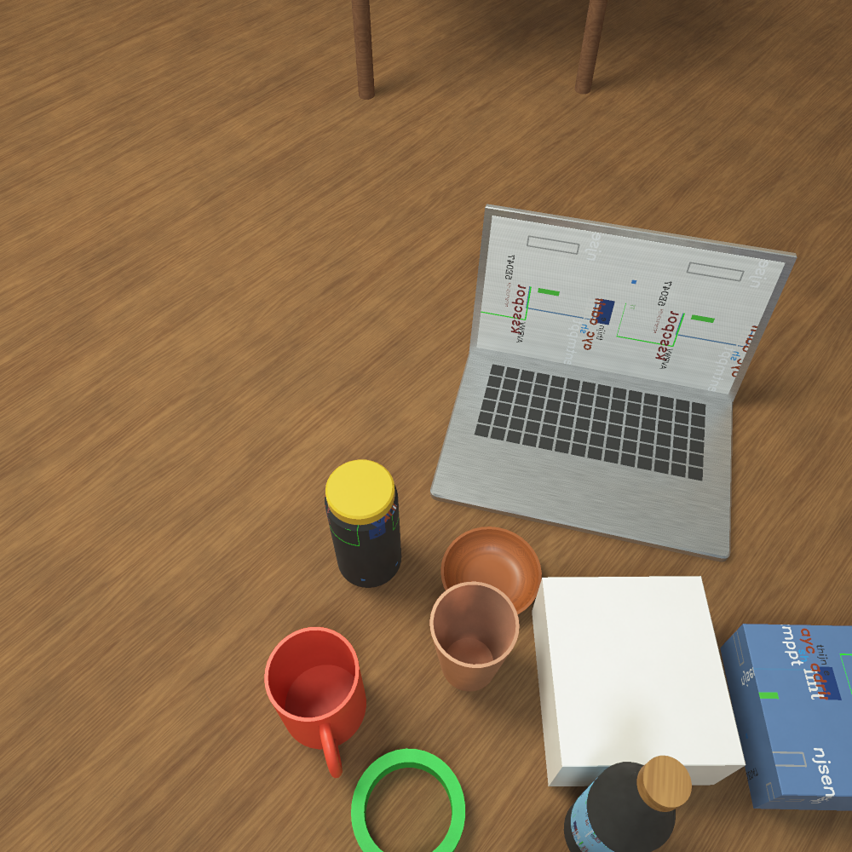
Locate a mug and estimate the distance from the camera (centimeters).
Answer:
(316, 689), 72.8 centimeters

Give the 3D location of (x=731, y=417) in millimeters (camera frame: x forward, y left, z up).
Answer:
(905, -366, 10)

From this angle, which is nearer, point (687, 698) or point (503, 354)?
point (687, 698)

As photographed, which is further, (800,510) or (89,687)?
(800,510)

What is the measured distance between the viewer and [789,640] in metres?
0.69

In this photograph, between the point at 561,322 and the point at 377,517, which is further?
the point at 561,322

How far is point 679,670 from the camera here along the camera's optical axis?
65.7cm

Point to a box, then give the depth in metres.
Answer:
[631, 678], 0.653 metres

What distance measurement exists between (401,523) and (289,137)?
0.74 meters

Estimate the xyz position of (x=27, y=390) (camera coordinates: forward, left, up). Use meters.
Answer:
(0.943, 0.497, 0.044)

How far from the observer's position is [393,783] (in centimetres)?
68.3

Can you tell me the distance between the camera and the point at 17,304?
102.9 cm

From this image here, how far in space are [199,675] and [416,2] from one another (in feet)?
4.44

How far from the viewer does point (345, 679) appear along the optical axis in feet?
2.41

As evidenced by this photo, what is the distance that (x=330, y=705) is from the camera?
2.358ft

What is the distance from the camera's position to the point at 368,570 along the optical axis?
751 millimetres

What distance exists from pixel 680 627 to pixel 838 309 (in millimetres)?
586

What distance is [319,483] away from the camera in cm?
86.6

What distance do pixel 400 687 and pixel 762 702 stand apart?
32.7cm
